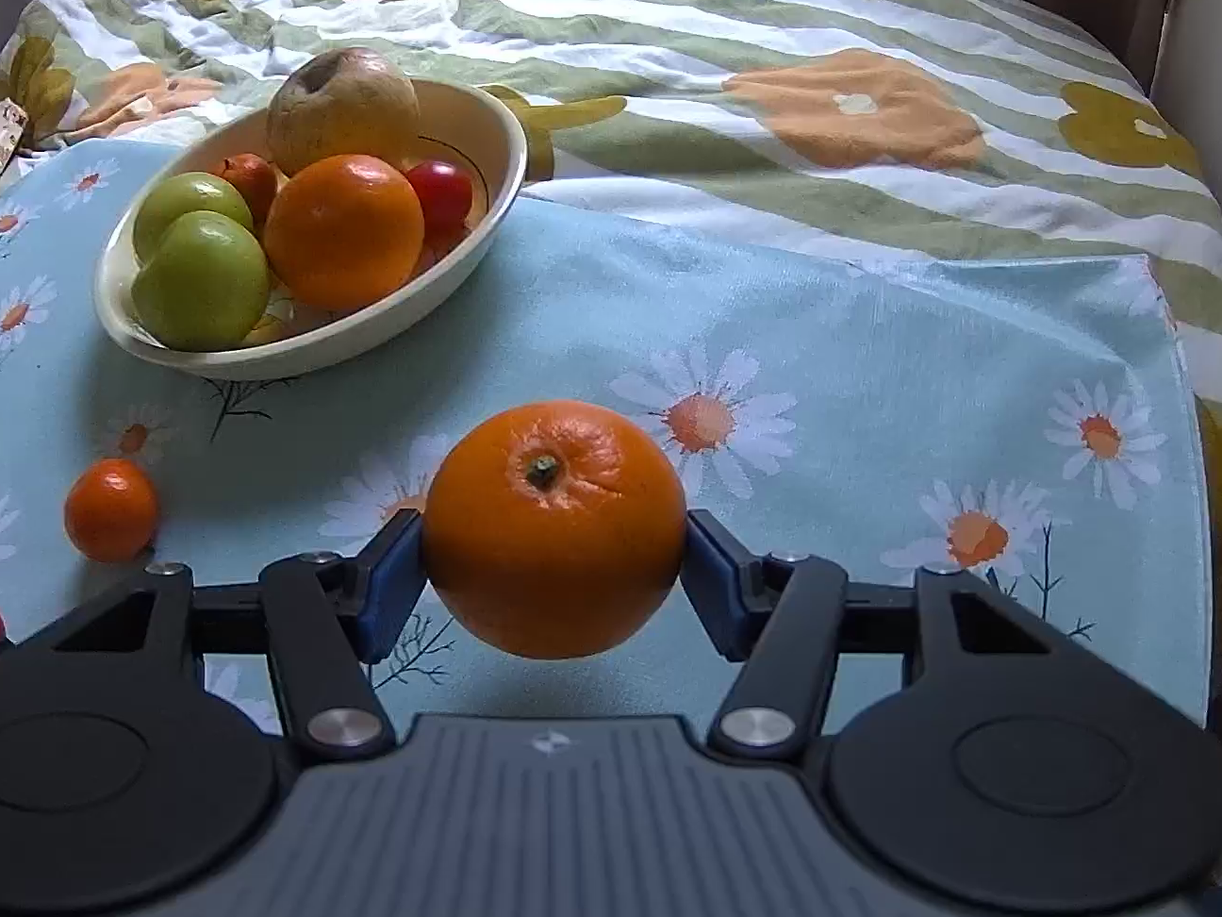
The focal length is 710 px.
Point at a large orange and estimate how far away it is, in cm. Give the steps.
Position in the image: (556, 510)
Opposite edges: (423, 529), (684, 529)
Size in the image = 684 - 423 = 261 px
Real size ≈ 4.7 cm
Depth = focal length · real size / size in the image = 710 · 4.7 / 261 = 12.8 cm
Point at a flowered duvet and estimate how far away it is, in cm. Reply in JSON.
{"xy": [833, 106], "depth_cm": 65.3}
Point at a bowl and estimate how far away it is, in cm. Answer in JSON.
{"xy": [472, 131], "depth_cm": 31.1}
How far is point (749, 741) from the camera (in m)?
0.055
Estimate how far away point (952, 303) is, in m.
0.244
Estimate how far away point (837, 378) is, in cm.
22.6
